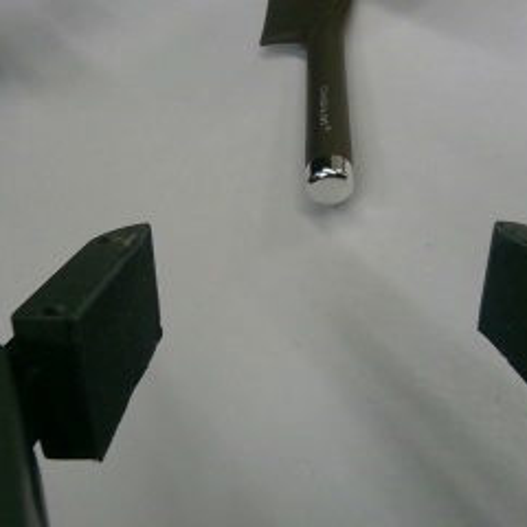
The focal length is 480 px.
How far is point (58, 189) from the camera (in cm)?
24.0
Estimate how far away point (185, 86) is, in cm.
25.9
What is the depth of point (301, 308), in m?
0.174
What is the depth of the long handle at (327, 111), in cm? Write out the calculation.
Physical size ≈ 1.6 cm
Edge pixels: (308, 111), (348, 111)
Apparent size = 348 − 308 = 40 px
Distance = focal length × physical size ÷ apparent size = 480 × 1.6 ÷ 40 = 19.2 cm
